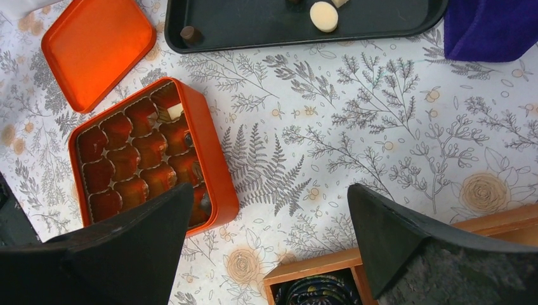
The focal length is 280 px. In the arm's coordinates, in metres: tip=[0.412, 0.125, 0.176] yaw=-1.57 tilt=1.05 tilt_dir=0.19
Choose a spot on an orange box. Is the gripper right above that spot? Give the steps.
Orange box: at (216, 184)
Spot straight below the gripper: (318, 192)
Gap right in the image ~ -0.105 m
Gap up in the image ~ 0.009 m
Image right, in the arm's axes = (cos(yaw), sin(yaw)) = (cos(-1.57), sin(-1.57)) = (0.001, -1.000)
Image up, in the arm's axes = (-sin(yaw), cos(yaw)) = (1.000, 0.001)
Move = gap right * image right + gap up * image up = -0.105 * (0.001, -1.000) + 0.009 * (1.000, 0.001) = (0.009, 0.105) m
New position = tip + move = (0.412, 0.125) + (0.009, 0.105) = (0.421, 0.230) m
Distance to move = sqrt(0.009**2 + 0.105**2) = 0.105 m
Lined up (within 0.02 m)? 0.105 >= 0.02, so no
